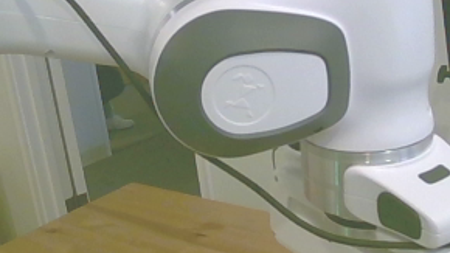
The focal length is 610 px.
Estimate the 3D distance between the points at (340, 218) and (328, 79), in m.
0.116
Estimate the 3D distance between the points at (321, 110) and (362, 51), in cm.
4.2
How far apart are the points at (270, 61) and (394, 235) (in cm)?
13.5
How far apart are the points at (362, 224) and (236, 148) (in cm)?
11.2
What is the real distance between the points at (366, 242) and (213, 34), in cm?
18.8
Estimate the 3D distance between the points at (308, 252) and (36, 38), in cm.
25.6
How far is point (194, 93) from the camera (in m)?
0.324
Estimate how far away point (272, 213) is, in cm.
50.2
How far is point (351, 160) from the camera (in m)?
0.368
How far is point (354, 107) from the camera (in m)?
0.355
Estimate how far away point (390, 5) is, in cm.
33.5
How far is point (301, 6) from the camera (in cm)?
33.4
